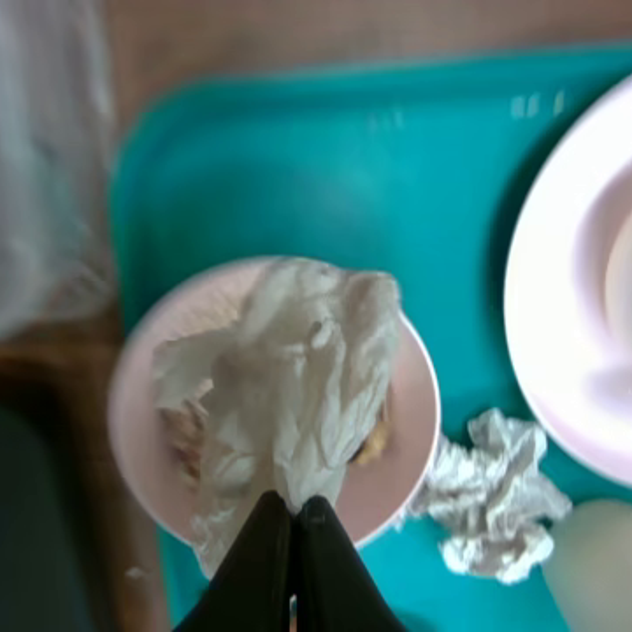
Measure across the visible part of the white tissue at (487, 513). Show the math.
Actual size ≈ 7.2 cm
Edges: (460, 572), (531, 423)
Size in pixels = √((531 − 460)² + (572 − 423)²) = 165 px
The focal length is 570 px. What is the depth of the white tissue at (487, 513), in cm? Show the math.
Distance = focal length × actual size ÷ size in pixels = 570 × 7.2 ÷ 165 = 24.9 cm
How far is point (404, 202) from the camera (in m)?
0.242
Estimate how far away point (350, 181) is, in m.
0.239
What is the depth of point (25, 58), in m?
0.221
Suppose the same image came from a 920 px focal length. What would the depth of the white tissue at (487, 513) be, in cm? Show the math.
Distance = focal length × actual size ÷ size in pixels = 920 × 7.2 ÷ 165 = 40.1 cm
